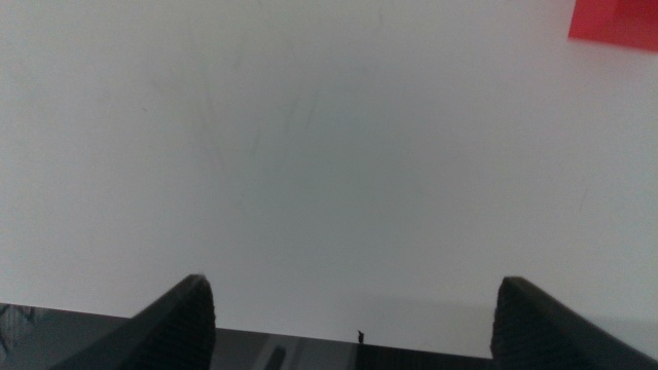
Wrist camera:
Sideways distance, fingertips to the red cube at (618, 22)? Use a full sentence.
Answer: The left/right gap between the gripper fingers and the red cube at (618, 22) measures 132 millimetres to the right.
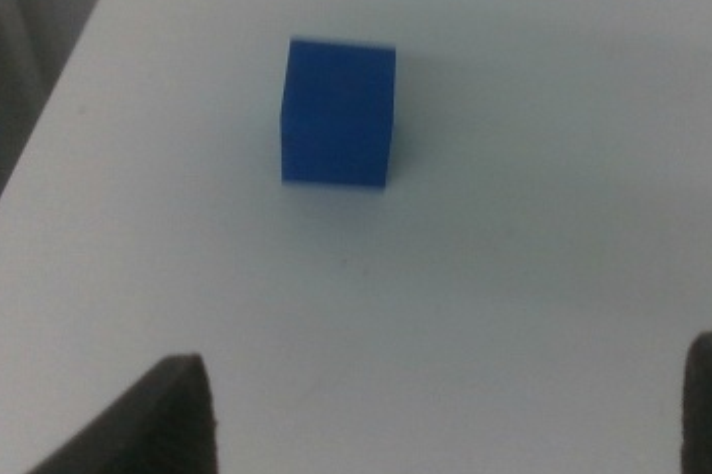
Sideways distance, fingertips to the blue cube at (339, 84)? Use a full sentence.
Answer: The left/right gap between the gripper fingers and the blue cube at (339, 84) measures 43 millimetres to the left.
